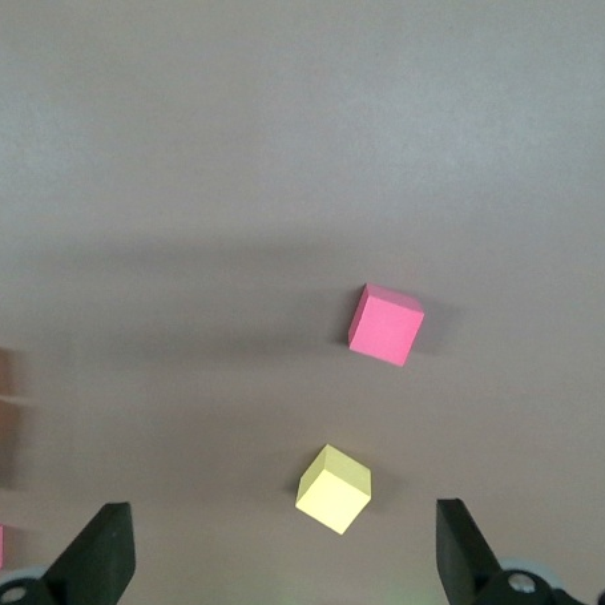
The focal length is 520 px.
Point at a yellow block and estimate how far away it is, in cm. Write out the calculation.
Location: (335, 488)
Endpoints: (317, 519), (353, 460)
Size in the image = sqrt((353 - 317)^2 + (519 - 460)^2) = 69 px
Actual size: about 7.8 cm
Distance from the camera = focal length * actual size / size in the image = 520 * 7.8 / 69 = 58.8 cm
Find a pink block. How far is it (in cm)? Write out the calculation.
Location: (388, 315)
Endpoints: (356, 315), (415, 334)
Size in the image = sqrt((415 - 356)^2 + (334 - 315)^2) = 62 px
Actual size: about 6.2 cm
Distance from the camera = focal length * actual size / size in the image = 520 * 6.2 / 62 = 52.0 cm
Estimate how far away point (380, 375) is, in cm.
59.1
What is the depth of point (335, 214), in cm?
54.7
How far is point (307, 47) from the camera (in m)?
0.507
